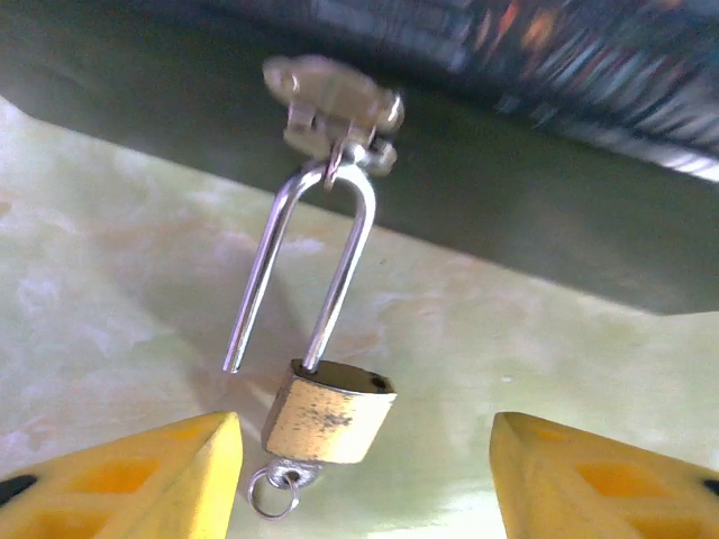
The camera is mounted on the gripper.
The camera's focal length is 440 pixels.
the key at x=285, y=472 distance from lens (cm) = 12.7
the spot at pixel x=109, y=277 compared to the brass padlock at x=329, y=418, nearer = brass padlock at x=329, y=418
true distance the key at x=285, y=472 to the spot at pixel x=498, y=111 (cm) = 11.1
the spot at pixel x=142, y=171 distance to camera (cm) = 14.7
3D dist the brass padlock at x=329, y=418 to the spot at pixel x=280, y=445 (cm) = 1.5
